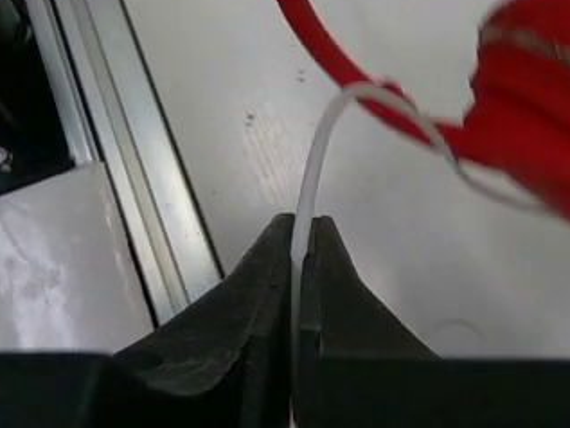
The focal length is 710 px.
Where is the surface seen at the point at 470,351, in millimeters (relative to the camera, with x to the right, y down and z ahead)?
(96, 70, 366)

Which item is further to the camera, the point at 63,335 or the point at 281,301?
the point at 63,335

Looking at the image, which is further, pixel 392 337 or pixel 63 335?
pixel 63 335

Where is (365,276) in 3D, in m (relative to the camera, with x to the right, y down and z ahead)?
(0.044, 0.033, 0.381)

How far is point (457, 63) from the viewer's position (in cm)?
41.9

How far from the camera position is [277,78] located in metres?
0.421

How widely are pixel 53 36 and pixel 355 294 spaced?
15.09 inches

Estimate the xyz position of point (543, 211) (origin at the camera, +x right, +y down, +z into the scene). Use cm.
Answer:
(14.5, -0.1, 38.7)

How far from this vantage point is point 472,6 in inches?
16.99

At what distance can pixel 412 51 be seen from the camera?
16.65 inches

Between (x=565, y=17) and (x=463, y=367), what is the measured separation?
0.545ft

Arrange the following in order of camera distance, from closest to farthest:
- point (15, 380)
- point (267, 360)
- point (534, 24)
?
point (15, 380)
point (267, 360)
point (534, 24)

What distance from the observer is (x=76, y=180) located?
39.8cm

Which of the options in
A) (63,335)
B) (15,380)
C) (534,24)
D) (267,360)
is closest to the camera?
(15,380)

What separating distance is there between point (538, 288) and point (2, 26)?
0.332 m

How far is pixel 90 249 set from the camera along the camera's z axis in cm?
38.6

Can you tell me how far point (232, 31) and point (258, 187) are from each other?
105 millimetres

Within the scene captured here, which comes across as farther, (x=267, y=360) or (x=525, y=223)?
(x=525, y=223)

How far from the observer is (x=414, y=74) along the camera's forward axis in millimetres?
417

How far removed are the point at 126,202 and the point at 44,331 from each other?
3.12 inches

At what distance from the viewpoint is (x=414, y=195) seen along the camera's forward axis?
39.4 cm

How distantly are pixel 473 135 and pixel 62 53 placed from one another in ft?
1.033

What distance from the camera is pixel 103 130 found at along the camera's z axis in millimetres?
418
